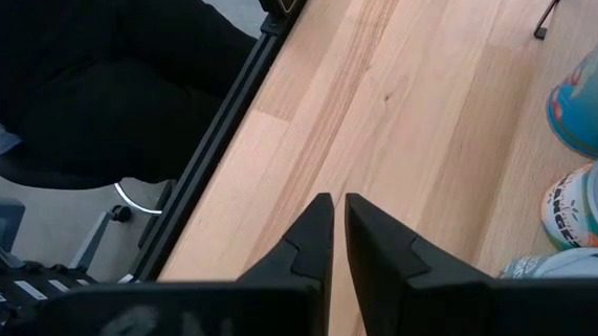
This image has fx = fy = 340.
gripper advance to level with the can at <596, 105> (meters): 0.097
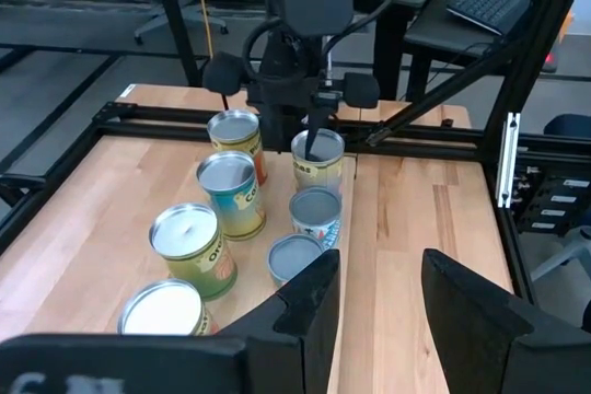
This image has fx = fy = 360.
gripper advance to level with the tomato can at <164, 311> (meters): 0.153
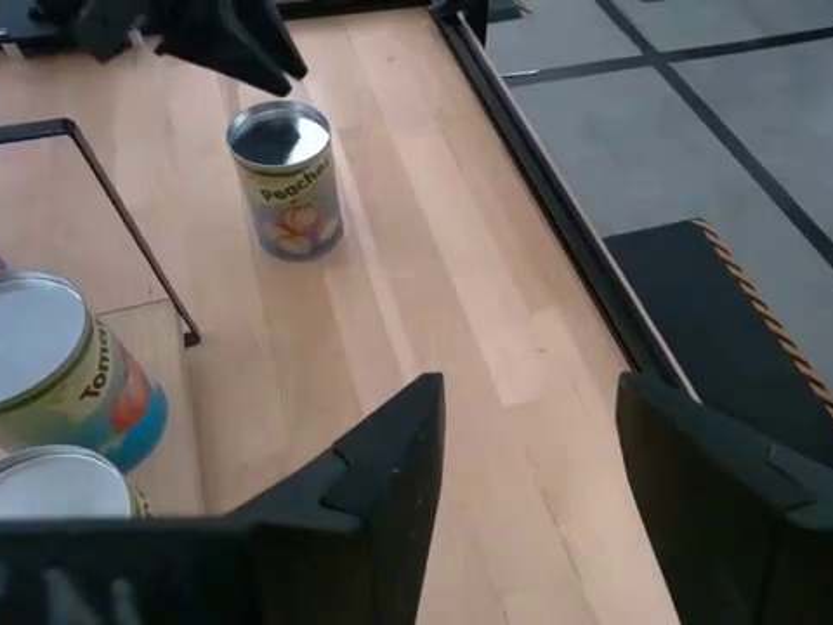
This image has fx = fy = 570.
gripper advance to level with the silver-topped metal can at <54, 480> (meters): 0.075
